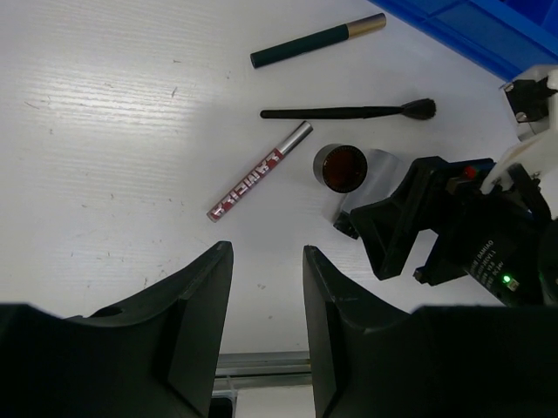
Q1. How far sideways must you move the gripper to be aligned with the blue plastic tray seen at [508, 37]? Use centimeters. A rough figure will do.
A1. right by 20

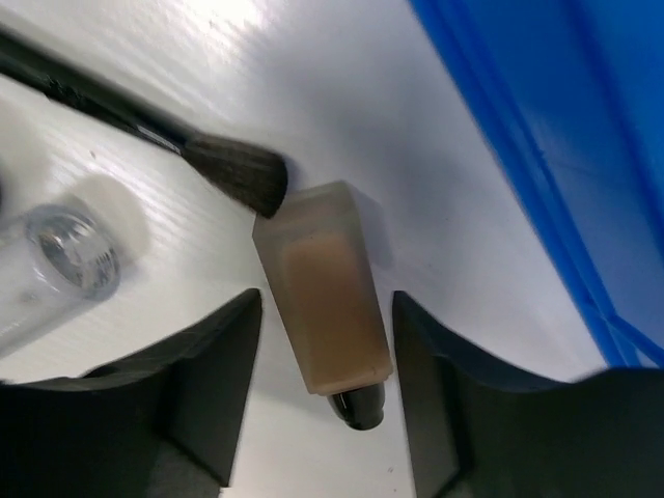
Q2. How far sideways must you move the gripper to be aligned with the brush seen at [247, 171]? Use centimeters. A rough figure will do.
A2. left by 2

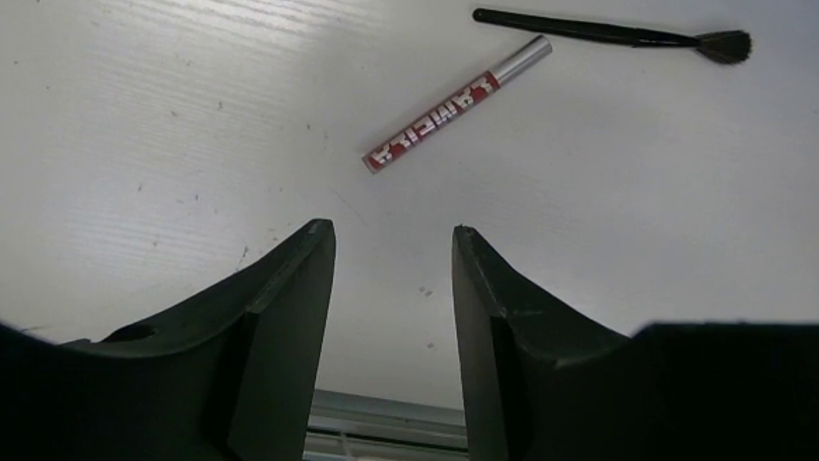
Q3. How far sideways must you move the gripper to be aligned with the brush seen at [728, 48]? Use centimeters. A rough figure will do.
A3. right by 20

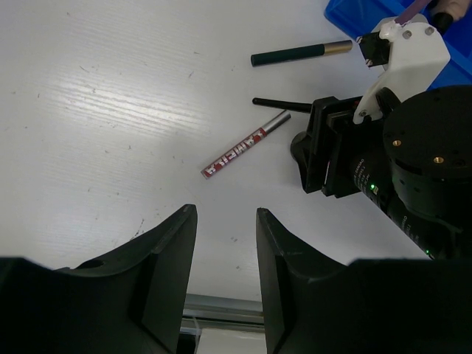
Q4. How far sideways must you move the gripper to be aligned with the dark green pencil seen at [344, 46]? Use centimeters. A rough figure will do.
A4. right by 14

